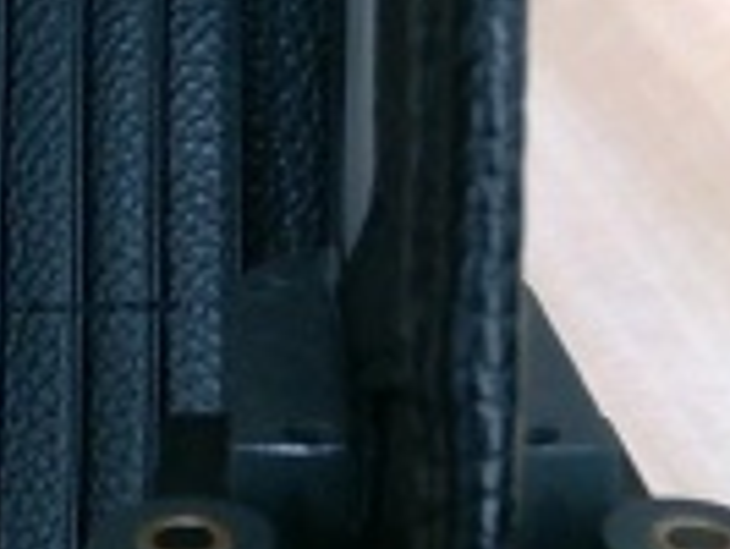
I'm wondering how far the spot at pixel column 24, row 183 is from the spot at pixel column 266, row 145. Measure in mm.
26 millimetres
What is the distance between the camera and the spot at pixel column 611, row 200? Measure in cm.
21.6 centimetres
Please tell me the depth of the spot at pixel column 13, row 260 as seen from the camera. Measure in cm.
12.3 centimetres
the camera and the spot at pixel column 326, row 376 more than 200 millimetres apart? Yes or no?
No
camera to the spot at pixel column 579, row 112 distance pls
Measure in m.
0.219 metres
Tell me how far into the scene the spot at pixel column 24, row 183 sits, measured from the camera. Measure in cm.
12.6 centimetres
